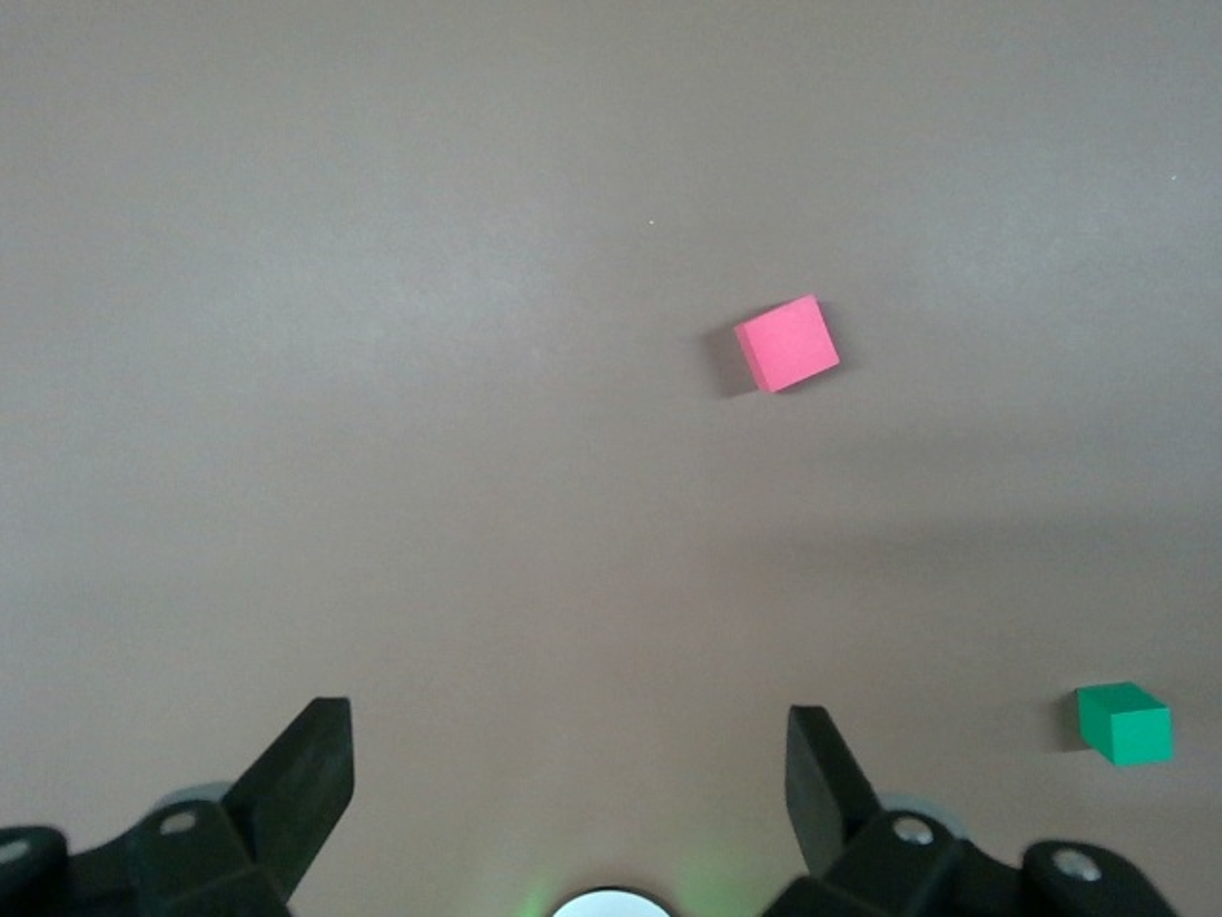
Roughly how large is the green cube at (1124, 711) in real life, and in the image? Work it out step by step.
Actual size ≈ 7.1 cm
Endpoints: (1122, 682), (1128, 764)
Apparent size = sqrt((1128 - 1122)^2 + (764 - 682)^2) = 82 px
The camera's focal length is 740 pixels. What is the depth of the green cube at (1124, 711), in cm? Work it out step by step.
Distance = focal length * actual size / apparent size = 740 * 7.1 / 82 = 64.1 cm
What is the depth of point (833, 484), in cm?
66.1
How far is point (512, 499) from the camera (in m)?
0.675
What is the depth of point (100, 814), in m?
0.743
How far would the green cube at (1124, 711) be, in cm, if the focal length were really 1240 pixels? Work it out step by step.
Distance = focal length * actual size / apparent size = 1240 * 7.1 / 82 = 107.4 cm
